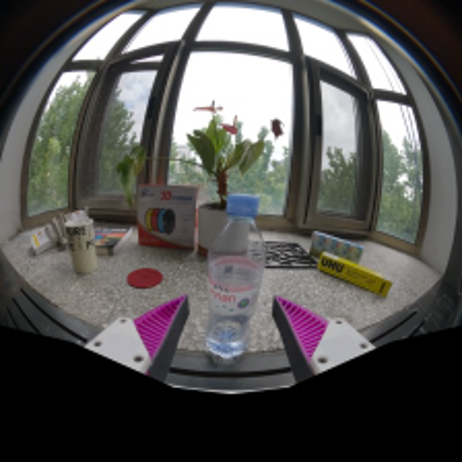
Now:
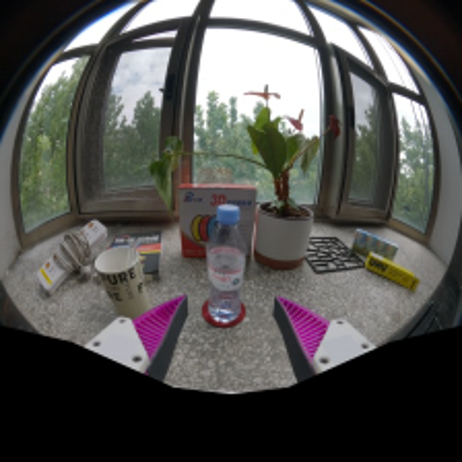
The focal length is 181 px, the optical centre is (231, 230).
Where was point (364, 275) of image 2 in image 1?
[312, 275]
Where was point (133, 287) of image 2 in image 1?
[82, 242]
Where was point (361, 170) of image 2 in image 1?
[336, 180]
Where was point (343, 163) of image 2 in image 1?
[309, 172]
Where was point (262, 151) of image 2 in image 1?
[201, 154]
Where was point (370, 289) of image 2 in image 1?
[313, 288]
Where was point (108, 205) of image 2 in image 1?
[97, 203]
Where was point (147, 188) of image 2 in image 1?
hidden
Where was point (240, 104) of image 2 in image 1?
hidden
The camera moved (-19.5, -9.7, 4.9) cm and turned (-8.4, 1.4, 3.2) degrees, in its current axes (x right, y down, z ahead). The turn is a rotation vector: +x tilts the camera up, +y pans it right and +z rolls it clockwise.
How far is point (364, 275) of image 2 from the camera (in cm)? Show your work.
In image 1: (312, 275)
Lens distortion: too large to triangulate
Estimated depth ~ 44.5 cm
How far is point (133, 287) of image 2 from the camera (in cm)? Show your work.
In image 1: (82, 242)
Lens distortion: too large to triangulate
Estimated depth ~ 26.2 cm
